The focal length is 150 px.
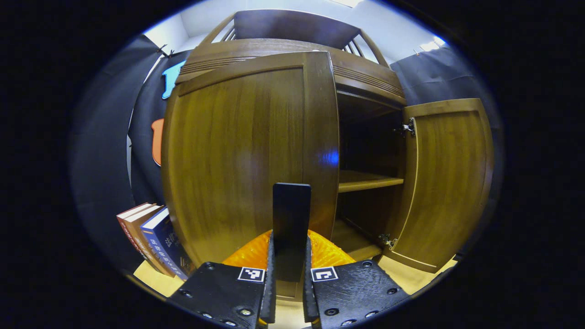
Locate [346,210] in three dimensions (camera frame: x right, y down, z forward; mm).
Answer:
(244, 217, 577)

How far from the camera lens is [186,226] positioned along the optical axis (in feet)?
0.61

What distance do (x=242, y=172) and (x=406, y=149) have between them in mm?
368

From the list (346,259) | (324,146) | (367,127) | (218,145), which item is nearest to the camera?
(346,259)

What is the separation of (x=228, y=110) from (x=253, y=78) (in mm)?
54

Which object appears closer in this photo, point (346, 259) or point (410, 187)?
point (346, 259)

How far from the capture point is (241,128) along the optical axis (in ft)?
0.51

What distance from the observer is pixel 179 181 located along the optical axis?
0.17 meters

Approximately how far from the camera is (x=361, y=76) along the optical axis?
230 mm

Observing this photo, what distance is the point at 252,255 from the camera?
0.09m

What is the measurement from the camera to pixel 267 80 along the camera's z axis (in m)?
0.14

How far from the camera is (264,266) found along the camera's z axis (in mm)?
74

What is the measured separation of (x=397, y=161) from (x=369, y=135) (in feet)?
0.52

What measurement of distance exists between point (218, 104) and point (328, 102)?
0.13 metres

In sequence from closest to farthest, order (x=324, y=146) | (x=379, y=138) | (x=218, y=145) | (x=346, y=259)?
(x=346, y=259) → (x=324, y=146) → (x=218, y=145) → (x=379, y=138)

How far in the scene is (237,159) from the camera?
15.9 centimetres

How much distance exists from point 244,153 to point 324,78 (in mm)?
129

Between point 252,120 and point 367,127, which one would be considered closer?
point 252,120

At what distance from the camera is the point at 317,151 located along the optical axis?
139 mm

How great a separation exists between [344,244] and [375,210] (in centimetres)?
16.6

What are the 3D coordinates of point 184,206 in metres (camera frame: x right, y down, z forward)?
(-0.166, 0.071, 0.180)

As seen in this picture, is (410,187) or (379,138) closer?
(410,187)

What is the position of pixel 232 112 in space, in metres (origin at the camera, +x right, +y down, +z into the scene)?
(-0.068, -0.074, 0.153)
